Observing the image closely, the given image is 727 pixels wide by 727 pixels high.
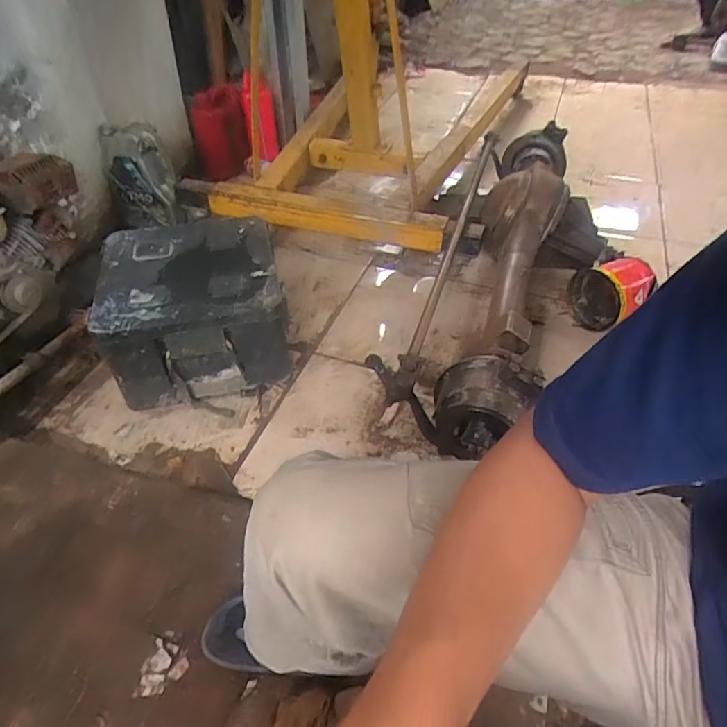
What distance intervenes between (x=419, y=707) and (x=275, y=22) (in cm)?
177.1

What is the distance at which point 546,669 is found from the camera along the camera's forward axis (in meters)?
0.38

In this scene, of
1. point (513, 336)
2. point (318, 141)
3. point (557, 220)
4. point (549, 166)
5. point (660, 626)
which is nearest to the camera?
point (660, 626)

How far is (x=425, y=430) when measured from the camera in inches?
38.24

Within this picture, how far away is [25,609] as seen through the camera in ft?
2.54

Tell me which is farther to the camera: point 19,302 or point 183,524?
point 19,302

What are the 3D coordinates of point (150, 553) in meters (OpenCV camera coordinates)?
(-0.355, 0.318, 0.847)

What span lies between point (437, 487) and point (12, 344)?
1.02 meters

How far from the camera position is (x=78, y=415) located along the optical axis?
1073 mm

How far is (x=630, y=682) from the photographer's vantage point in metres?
0.36

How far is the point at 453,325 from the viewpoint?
129.1 cm

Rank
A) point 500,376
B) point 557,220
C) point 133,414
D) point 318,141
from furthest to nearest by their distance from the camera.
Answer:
point 318,141, point 557,220, point 133,414, point 500,376

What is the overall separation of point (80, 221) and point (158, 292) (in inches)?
26.89

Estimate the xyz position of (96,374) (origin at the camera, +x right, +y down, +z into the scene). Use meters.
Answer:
(-0.608, 0.025, 1.158)

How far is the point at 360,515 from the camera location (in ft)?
1.14

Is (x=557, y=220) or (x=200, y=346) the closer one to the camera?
(x=200, y=346)

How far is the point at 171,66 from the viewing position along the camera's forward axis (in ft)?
5.04

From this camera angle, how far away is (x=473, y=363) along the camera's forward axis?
2.924ft

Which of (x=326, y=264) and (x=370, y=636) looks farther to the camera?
(x=326, y=264)

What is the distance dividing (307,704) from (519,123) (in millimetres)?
2223

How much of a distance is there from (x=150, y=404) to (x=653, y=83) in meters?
2.39

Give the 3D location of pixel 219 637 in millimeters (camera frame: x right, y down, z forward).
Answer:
(-203, 387, 715)

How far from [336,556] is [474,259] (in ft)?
3.76
